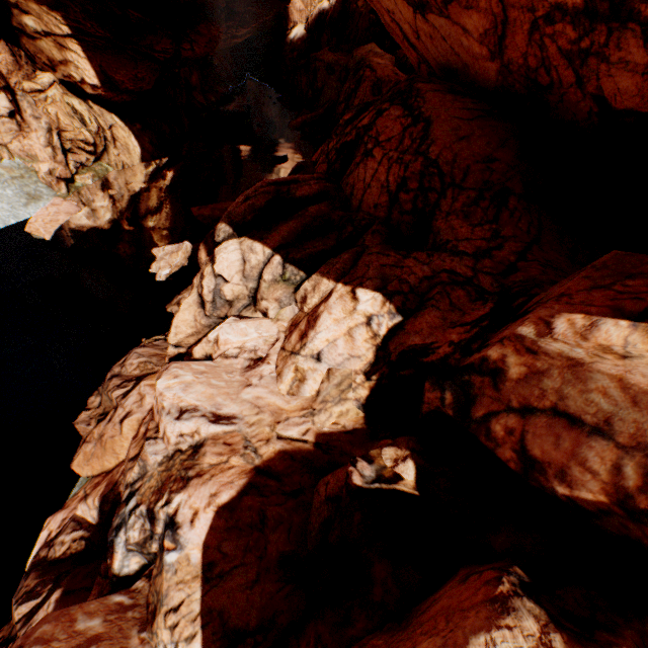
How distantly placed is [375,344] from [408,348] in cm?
92

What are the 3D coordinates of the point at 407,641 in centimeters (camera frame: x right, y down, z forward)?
(70, 266, 272)

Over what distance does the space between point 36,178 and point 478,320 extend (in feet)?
83.1

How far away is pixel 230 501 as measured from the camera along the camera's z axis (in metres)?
4.68

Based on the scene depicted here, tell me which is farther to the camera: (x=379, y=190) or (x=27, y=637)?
(x=379, y=190)

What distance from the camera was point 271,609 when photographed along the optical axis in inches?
153

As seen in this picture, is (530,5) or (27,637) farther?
(530,5)

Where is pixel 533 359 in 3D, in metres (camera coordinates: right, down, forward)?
(2.54, 0.44, 3.93)

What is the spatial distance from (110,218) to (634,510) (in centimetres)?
2327

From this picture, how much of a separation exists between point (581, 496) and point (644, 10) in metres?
6.50

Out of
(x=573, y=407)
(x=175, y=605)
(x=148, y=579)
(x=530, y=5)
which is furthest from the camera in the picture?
(x=530, y=5)

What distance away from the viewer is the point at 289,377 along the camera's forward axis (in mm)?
7031

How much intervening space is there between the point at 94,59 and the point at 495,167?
24804mm

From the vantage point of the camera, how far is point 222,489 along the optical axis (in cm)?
477

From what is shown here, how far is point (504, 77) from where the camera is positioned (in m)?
7.73

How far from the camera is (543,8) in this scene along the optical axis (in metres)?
5.62

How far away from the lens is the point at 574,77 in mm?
6277

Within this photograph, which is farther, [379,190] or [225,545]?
[379,190]

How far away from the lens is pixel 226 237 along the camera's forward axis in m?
9.28

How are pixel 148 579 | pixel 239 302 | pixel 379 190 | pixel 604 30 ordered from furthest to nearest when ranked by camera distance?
1. pixel 239 302
2. pixel 379 190
3. pixel 604 30
4. pixel 148 579

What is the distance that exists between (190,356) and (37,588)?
5.55 metres

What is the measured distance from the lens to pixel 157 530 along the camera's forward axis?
15.8ft

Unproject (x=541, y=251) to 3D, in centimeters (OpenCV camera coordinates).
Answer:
(436, -145, 650)
